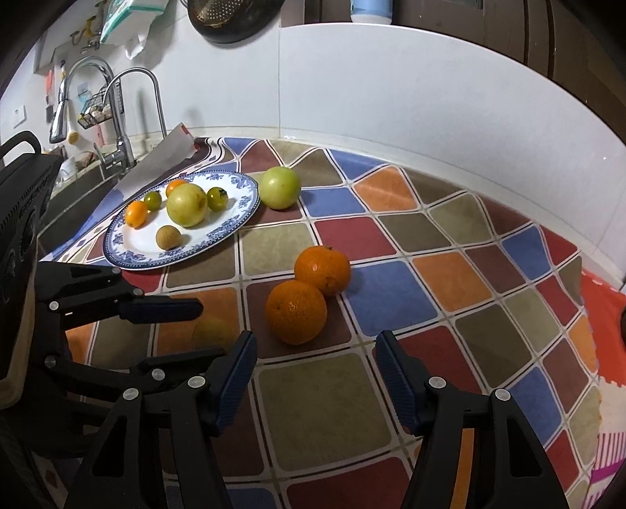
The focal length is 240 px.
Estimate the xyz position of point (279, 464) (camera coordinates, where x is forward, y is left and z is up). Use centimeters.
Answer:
(10.2, 2.0, -10.9)

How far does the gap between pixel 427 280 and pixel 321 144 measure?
0.26 metres

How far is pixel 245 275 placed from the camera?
0.656 ft

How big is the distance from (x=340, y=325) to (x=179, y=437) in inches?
5.34

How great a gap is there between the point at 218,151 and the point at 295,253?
0.33 m

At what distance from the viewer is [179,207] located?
0.717 feet

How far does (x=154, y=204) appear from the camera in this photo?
0.27 m

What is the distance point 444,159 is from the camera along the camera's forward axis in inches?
10.72

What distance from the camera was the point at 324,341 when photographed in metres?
0.16

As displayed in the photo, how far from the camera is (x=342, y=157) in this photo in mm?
312

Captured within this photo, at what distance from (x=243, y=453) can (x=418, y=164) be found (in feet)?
1.19

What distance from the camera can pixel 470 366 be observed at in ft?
0.47

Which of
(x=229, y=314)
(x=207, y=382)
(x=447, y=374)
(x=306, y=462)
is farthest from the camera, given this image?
(x=229, y=314)

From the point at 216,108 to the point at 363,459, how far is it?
0.56m

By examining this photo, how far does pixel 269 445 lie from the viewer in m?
0.11

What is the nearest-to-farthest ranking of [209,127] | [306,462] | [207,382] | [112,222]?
[207,382] → [306,462] → [112,222] → [209,127]

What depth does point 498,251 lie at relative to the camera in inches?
9.41

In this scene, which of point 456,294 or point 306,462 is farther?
point 456,294

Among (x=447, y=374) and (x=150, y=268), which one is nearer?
(x=447, y=374)

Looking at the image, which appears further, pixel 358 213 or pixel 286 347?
pixel 358 213

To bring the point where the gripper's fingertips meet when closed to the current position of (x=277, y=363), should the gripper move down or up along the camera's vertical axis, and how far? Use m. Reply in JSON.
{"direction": "down", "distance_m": 0.025}

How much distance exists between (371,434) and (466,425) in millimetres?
75

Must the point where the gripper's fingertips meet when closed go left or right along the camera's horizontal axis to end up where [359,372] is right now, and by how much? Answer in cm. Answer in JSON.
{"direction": "right", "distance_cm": 2.7}

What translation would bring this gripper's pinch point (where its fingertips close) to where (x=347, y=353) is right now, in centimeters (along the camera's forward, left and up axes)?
(2.5, -2.0, -2.0)

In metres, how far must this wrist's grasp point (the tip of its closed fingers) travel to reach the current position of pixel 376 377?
0.05

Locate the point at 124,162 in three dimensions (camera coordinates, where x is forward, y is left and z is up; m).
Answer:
(0.474, 0.549, 0.307)

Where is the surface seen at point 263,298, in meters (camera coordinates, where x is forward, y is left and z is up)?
(0.185, 0.042, -0.022)
